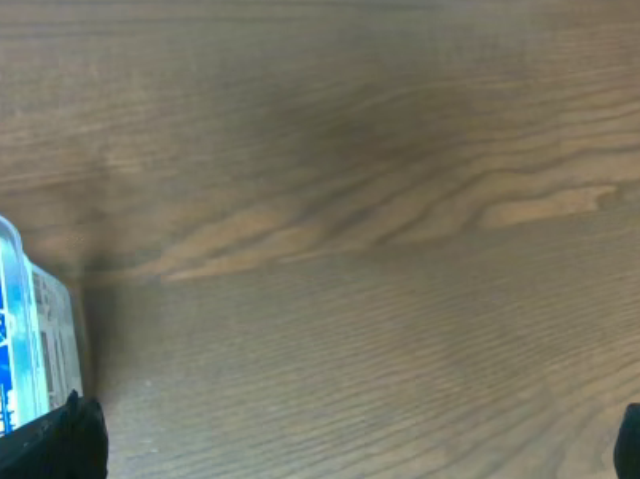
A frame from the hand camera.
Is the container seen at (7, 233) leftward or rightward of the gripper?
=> Left
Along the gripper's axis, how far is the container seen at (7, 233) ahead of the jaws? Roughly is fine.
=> 0.15 m
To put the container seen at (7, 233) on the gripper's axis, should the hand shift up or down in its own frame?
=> Down
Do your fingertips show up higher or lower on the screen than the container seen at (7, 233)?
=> Lower
